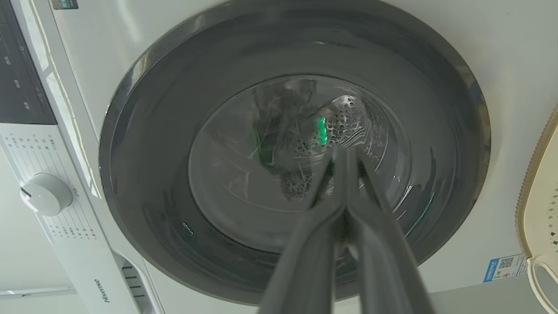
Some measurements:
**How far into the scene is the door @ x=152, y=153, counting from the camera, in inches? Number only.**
15.6

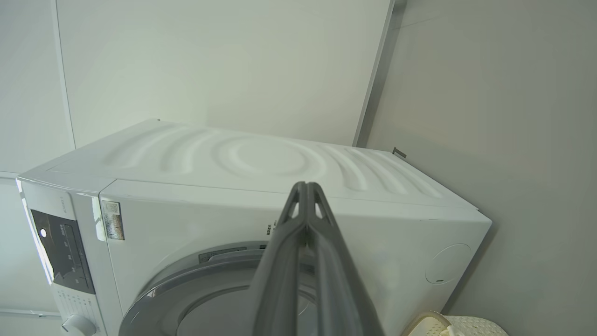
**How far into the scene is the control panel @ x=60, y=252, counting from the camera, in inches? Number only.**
13.5

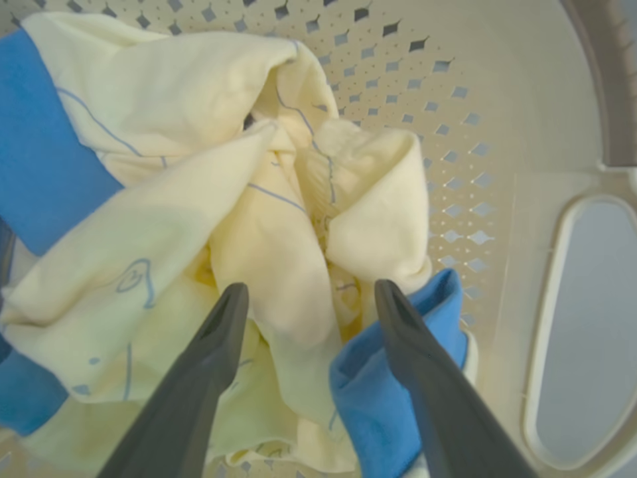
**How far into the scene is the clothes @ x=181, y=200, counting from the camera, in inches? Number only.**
3.8

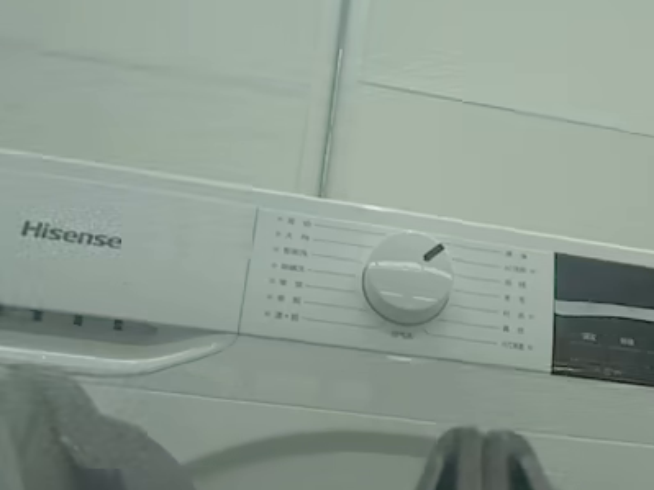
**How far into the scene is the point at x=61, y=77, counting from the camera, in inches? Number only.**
38.4

